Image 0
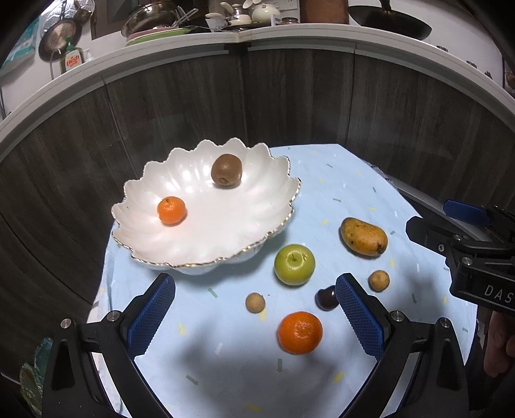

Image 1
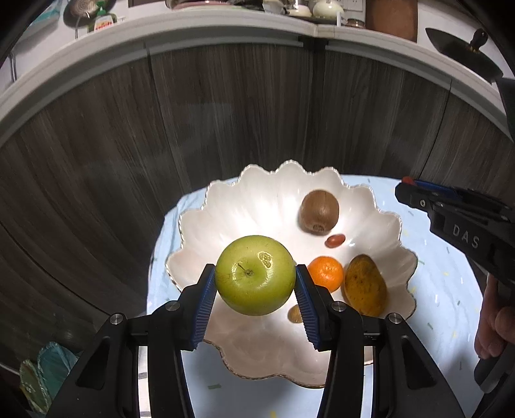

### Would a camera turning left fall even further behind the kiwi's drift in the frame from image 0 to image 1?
yes

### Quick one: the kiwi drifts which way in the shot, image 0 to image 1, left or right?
right

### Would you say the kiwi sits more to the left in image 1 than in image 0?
no

